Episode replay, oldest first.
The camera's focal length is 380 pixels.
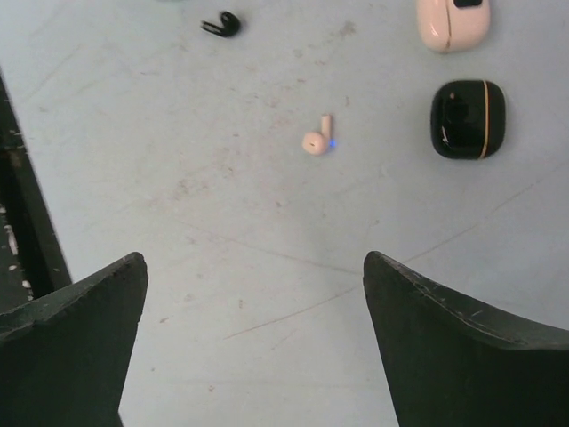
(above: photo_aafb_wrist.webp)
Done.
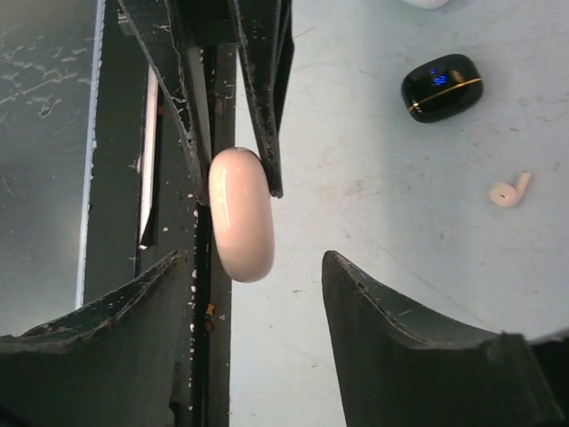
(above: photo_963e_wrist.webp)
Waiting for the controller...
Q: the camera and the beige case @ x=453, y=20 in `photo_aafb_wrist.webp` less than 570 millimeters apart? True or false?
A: true
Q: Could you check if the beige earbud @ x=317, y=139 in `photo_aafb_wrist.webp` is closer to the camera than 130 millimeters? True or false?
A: false
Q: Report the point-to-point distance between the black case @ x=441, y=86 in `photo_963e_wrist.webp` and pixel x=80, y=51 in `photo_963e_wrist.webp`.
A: roughly 362 millimeters
